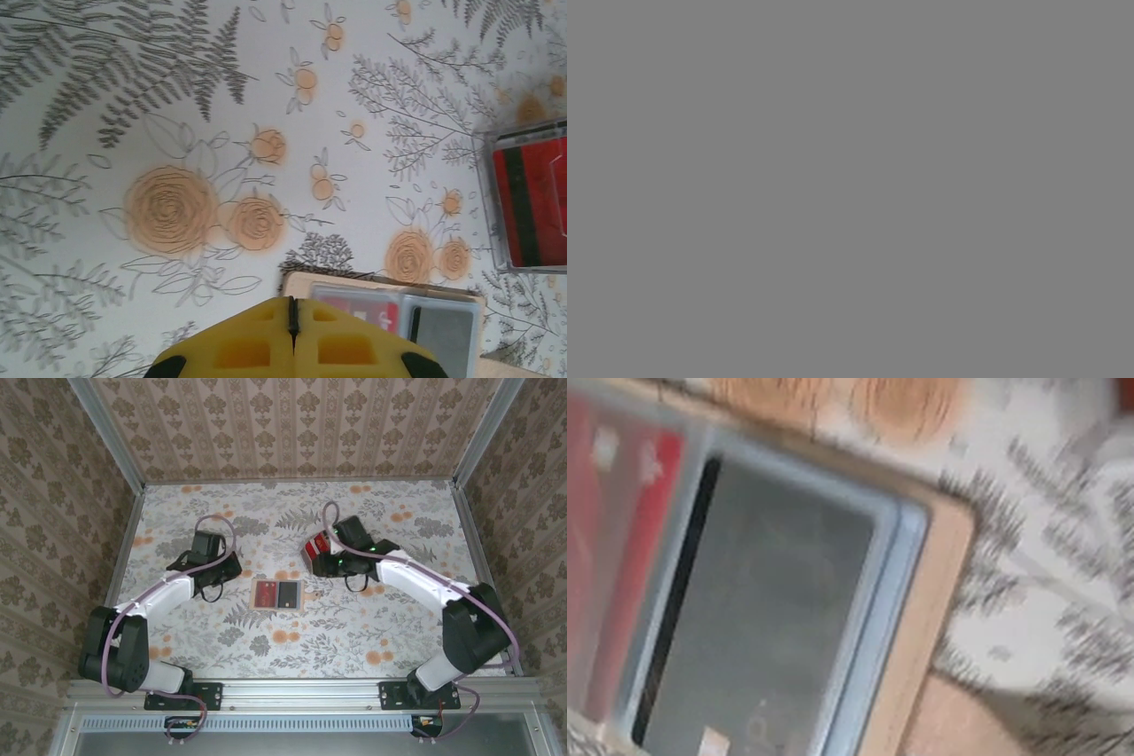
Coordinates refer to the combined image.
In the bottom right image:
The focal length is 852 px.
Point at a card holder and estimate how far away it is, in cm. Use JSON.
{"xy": [913, 591], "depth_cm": 20.9}
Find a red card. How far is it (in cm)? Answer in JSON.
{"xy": [574, 535], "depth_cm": 24.9}
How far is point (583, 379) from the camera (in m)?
0.258
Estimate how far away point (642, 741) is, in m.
0.237
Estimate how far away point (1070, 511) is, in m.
0.196
